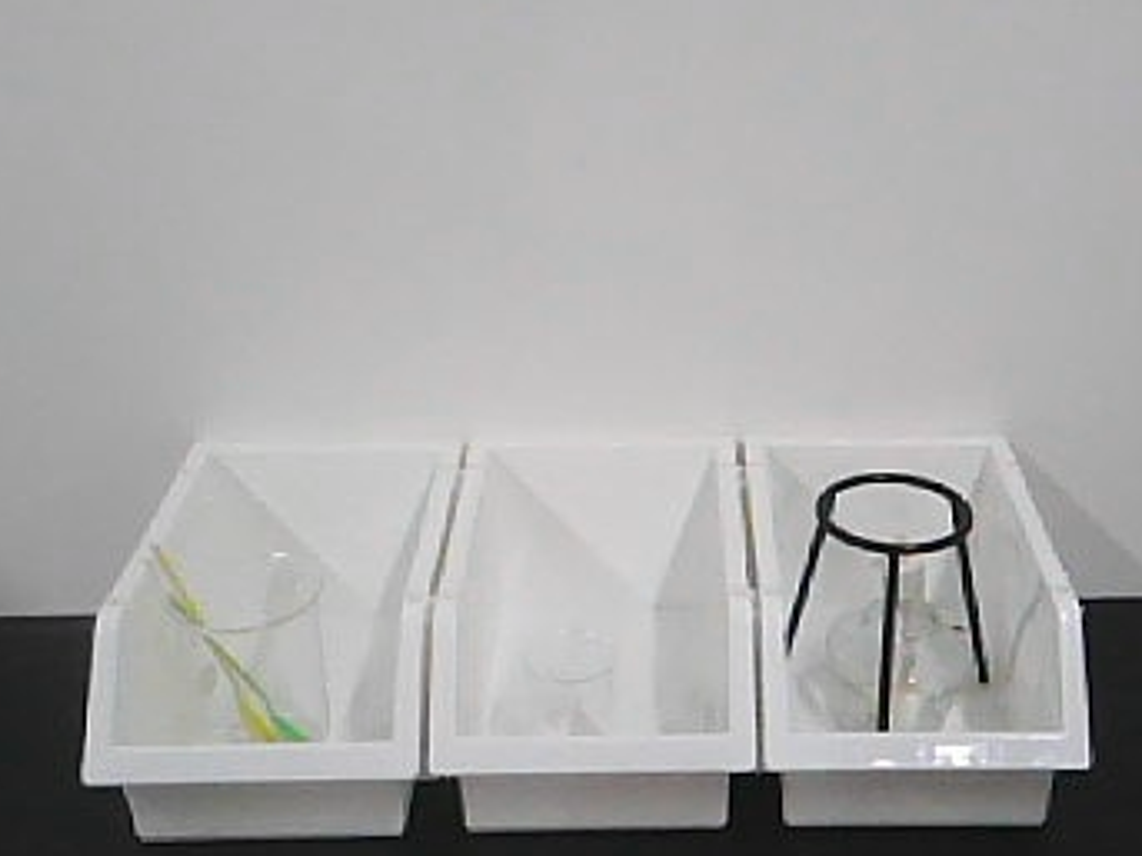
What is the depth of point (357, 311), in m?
0.916
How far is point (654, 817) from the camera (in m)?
0.803
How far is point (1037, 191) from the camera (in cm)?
89.8
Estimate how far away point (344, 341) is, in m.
0.922
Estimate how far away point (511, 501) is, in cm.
95.7
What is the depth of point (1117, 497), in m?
0.975
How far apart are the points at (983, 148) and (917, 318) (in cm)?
10.2
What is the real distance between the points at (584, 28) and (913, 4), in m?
0.173
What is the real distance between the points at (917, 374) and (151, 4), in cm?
46.0
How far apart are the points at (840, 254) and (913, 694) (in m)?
0.244
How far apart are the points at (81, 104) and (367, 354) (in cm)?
20.0
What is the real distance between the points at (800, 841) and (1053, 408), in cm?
30.2
